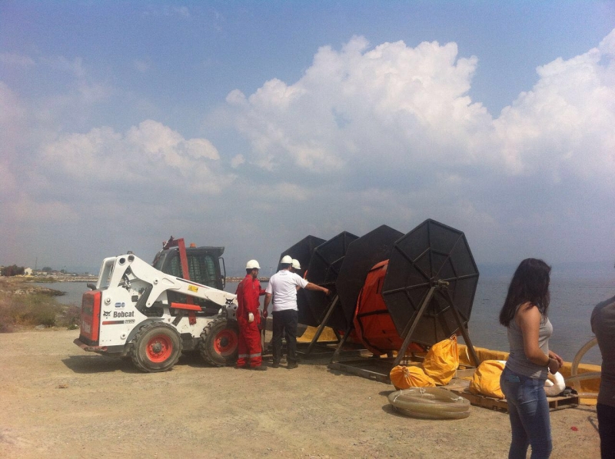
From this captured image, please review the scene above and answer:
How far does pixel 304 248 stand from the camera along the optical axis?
12.9 metres

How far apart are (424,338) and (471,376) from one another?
1058 millimetres

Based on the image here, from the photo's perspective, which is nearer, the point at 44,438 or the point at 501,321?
the point at 501,321

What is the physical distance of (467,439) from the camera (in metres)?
5.71

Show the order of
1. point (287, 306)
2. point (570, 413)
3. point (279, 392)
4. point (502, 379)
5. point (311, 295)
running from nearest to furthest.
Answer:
point (502, 379) → point (570, 413) → point (279, 392) → point (287, 306) → point (311, 295)

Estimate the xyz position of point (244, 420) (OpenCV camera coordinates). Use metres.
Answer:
(-0.78, 2.39, 6.37)

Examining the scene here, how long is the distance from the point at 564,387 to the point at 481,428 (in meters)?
1.73

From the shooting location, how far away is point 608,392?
309 cm

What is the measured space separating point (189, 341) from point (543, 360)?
8018mm

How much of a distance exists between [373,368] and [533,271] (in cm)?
690

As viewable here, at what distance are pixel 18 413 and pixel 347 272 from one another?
608 centimetres

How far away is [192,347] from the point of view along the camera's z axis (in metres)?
10.3

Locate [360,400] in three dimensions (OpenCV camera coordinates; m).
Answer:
(0.78, 2.52, 7.49)

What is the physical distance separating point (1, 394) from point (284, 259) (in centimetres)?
513

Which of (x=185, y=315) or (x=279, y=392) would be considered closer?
(x=279, y=392)

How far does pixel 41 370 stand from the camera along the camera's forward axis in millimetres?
9719

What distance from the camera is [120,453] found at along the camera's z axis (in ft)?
17.1

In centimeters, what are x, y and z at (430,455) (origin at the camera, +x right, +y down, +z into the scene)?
(126, 230, 520)

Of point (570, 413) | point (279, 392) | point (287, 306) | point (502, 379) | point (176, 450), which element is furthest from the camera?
point (287, 306)

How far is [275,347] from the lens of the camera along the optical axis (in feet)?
32.7

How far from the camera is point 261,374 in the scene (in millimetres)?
9375

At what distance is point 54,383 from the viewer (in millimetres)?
8625

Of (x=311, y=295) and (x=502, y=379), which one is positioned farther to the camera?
(x=311, y=295)
